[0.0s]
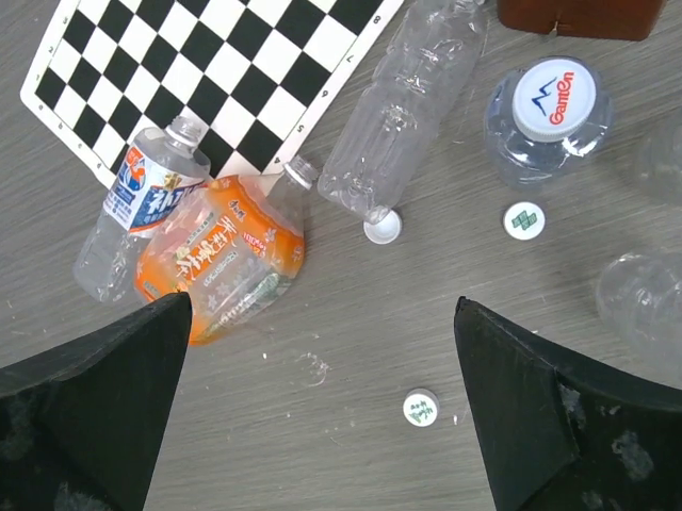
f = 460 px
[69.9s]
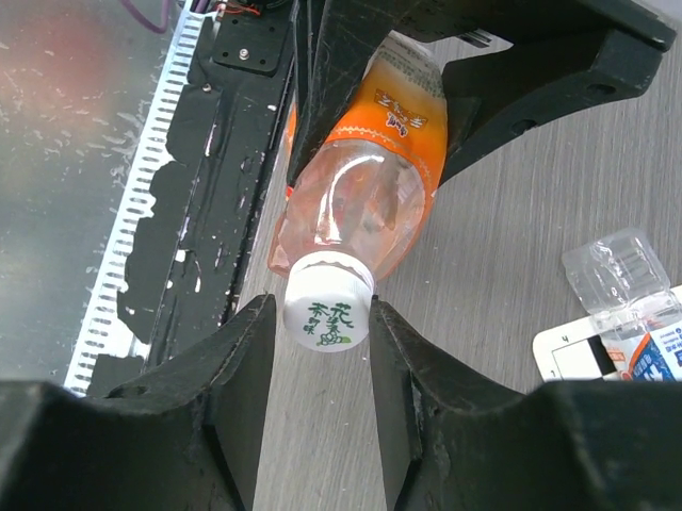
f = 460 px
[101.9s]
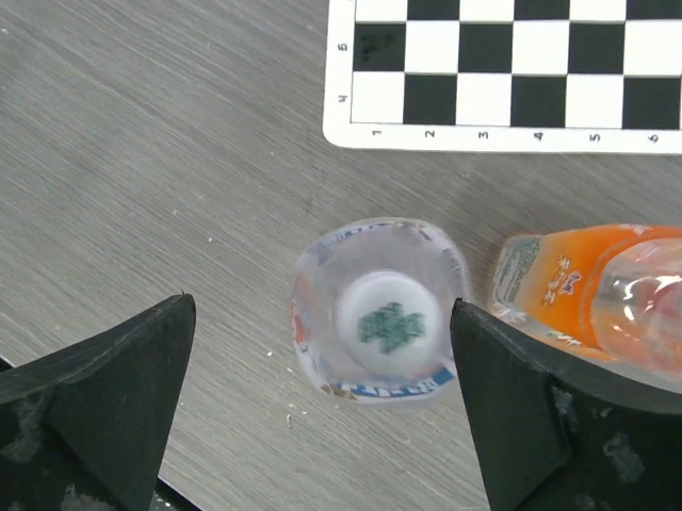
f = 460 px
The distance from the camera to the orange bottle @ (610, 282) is 175 mm.
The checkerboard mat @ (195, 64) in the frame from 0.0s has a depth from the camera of 451 mm.
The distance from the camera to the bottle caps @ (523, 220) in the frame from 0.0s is 353 mm.
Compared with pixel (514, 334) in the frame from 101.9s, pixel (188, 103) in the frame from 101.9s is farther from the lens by 232 mm.
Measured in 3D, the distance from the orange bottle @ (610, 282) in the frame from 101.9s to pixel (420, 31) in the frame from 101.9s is 233 mm.
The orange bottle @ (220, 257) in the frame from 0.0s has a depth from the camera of 400 mm.
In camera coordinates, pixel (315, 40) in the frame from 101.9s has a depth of 335 mm.
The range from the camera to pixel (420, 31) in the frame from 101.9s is 328 mm.
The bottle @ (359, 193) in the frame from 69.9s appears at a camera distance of 168 mm.
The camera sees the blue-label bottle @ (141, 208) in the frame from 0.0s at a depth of 409 mm.
